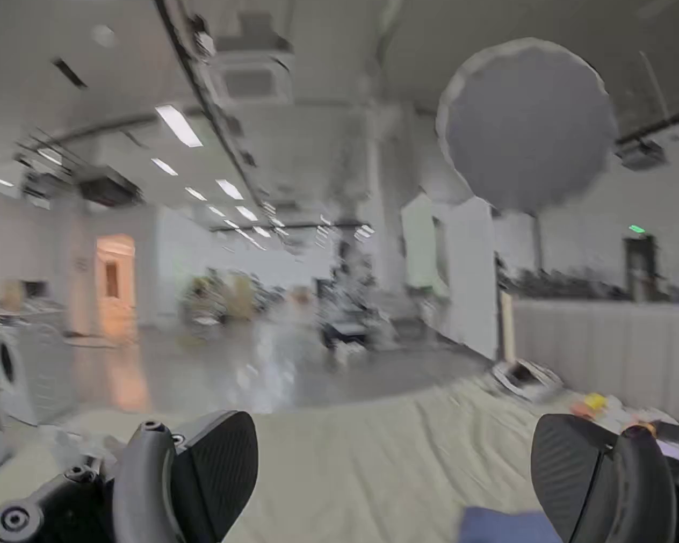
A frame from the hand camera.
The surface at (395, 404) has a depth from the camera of 42.5 inches.
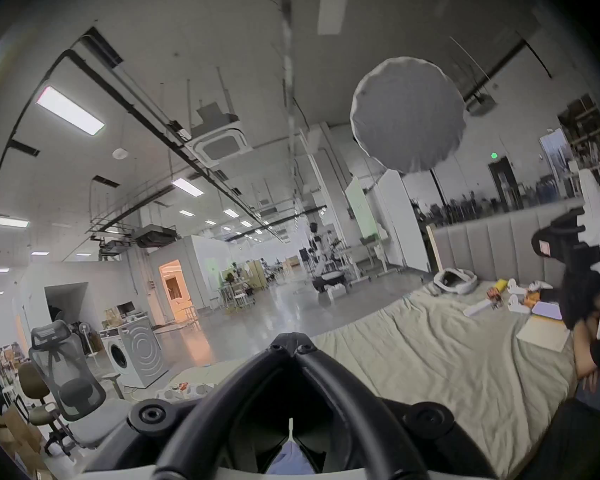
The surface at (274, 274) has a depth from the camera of 281.4 inches.
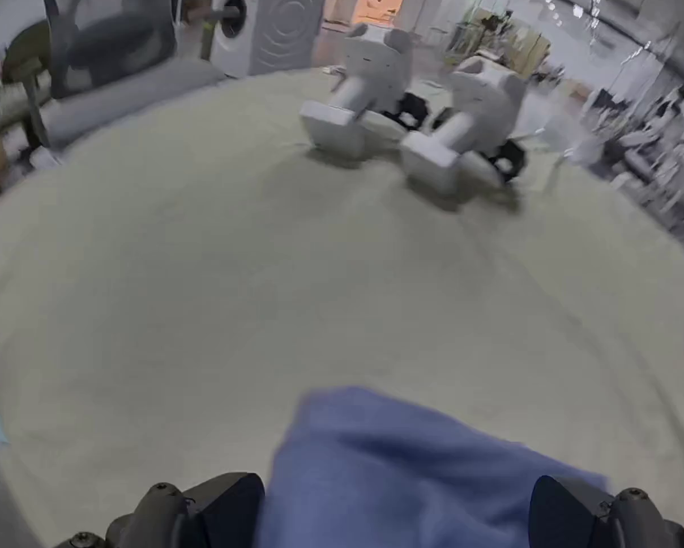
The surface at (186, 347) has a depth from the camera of 7.5 inches.
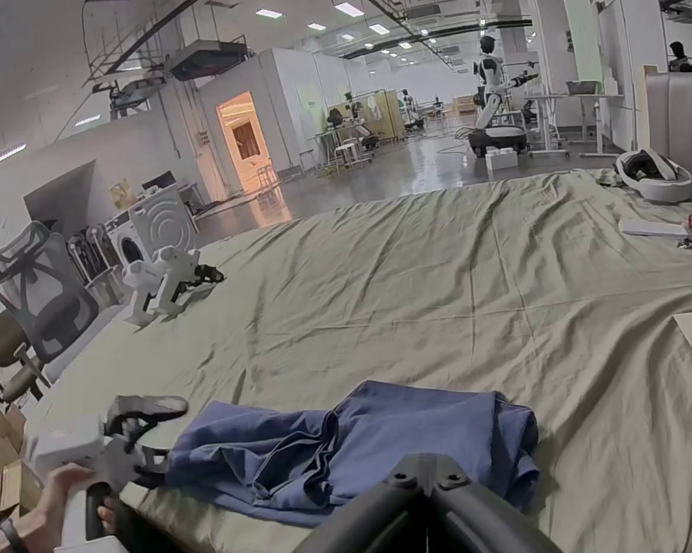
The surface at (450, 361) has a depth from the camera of 15.5 inches.
